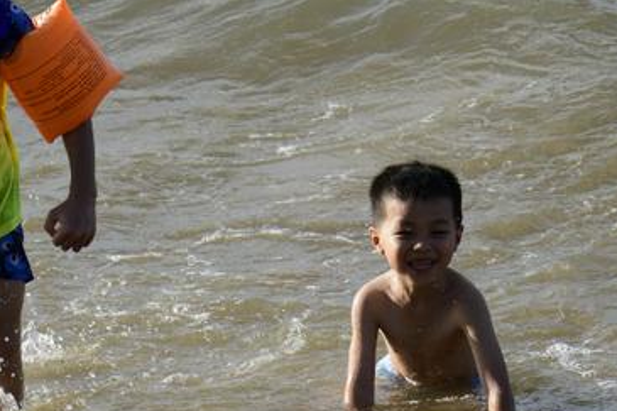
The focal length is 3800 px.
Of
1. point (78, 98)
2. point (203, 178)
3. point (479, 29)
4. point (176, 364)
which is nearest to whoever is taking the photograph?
point (78, 98)

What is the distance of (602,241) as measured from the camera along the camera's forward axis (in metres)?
13.8

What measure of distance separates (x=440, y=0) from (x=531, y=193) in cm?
498

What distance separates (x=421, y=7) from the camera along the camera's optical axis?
64.4ft

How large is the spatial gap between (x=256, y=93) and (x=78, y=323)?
5.24 m

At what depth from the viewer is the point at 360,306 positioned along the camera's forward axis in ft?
37.1

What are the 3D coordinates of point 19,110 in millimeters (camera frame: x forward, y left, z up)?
(18079, 1377, 451)

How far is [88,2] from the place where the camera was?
21.7 metres

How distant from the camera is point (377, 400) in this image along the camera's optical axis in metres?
11.5

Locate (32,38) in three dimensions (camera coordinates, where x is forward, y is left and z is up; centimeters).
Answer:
(1002, 73, 44)

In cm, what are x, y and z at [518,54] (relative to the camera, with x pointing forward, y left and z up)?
(1812, -100, 72)

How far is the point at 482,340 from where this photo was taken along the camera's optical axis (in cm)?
1097

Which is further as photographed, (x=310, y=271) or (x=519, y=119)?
(x=519, y=119)

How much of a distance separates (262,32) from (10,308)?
9199 millimetres

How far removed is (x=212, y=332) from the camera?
12.6 metres

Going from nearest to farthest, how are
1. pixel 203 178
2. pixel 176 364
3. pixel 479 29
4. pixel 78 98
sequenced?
1. pixel 78 98
2. pixel 176 364
3. pixel 203 178
4. pixel 479 29

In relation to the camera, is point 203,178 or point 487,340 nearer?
point 487,340

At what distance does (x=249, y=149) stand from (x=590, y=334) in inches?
171

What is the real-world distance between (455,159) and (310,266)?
7.04ft

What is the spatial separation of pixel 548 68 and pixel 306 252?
3.98 m

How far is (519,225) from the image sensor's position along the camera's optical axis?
14232 millimetres

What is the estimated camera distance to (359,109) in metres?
17.3

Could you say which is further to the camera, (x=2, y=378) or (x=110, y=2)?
(x=110, y=2)
